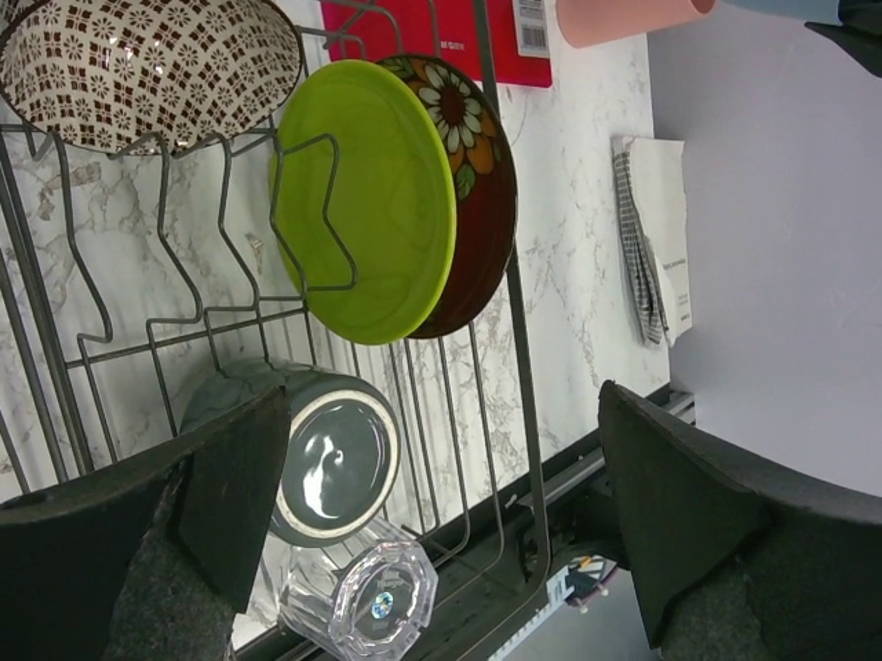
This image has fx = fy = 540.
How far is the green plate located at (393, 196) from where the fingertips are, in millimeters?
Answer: That's about 154 millimeters.
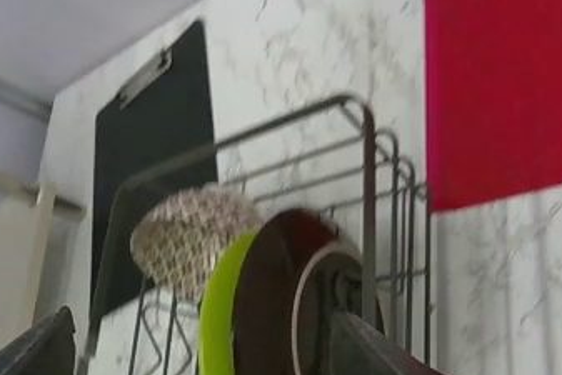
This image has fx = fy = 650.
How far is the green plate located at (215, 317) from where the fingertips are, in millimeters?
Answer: That's about 204 millimeters.
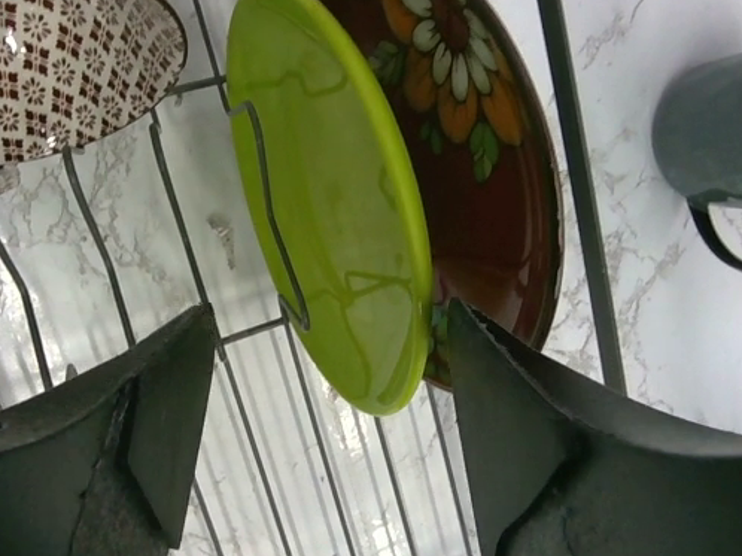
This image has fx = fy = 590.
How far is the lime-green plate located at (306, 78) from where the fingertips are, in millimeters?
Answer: That's about 70 millimeters.
